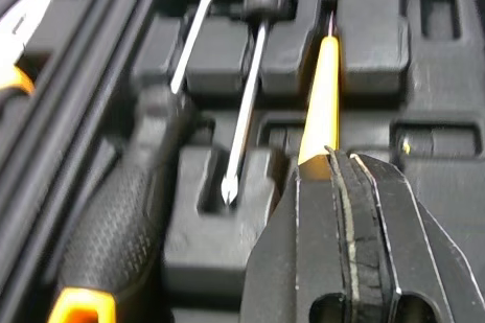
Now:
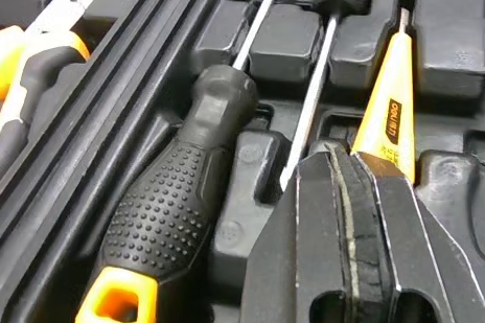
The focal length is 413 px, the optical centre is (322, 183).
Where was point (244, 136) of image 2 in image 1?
[184, 152]
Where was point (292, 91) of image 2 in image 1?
[229, 101]
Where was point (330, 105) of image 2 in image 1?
[267, 110]
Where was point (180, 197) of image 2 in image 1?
[128, 216]
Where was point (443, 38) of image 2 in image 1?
[363, 38]
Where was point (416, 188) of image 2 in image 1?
hidden
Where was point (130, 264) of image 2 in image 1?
[87, 284]
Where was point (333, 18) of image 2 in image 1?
[263, 26]
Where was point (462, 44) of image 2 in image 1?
[380, 42]
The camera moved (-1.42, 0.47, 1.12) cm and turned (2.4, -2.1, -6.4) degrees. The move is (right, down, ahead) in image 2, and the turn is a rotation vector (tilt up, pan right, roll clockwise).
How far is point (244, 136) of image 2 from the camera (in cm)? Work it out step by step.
Same point in image 1: (184, 152)
Lens distortion: small
Without the rotation = (184, 152) rotated by (-2.4, 2.1, 6.4) degrees = (204, 155)
Shift in x = 204 - 244 = -40 px
Pixels from centre = 204 - 322 = -118 px
Depth = (focal length * move right - pixels from centre * move ahead) / shift = (413 * (-1.42) - (-118) * 1.12) / (-40) = (-586.46 - (-132.16)) / (-40) = -454.3 / (-40) = 11.4 cm
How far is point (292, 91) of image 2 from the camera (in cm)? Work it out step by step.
Same point in image 1: (229, 101)
Lens distortion: small
Without the rotation = (229, 101) rotated by (-2.4, 2.1, 6.4) degrees = (254, 110)
Shift in x = 254 - 292 = -38 px
Pixels from centre = 254 - 322 = -68 px
Depth = (focal length * move right - pixels from centre * move ahead) / shift = (413 * (-1.42) - (-68) * 1.12) / (-38) = (-586.46 - (-76.16)) / (-38) = -510.3 / (-38) = 13.4 cm
